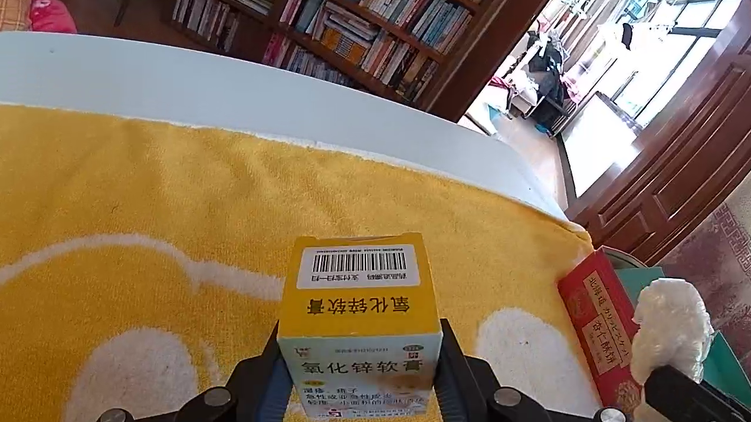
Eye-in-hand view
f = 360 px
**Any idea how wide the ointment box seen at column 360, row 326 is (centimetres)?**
4.4 centimetres.

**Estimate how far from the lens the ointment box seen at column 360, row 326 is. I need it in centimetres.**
9.4 centimetres.

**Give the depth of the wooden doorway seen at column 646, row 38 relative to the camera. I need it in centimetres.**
203.5 centimetres.

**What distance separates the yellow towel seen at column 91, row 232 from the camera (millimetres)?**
147 millimetres.

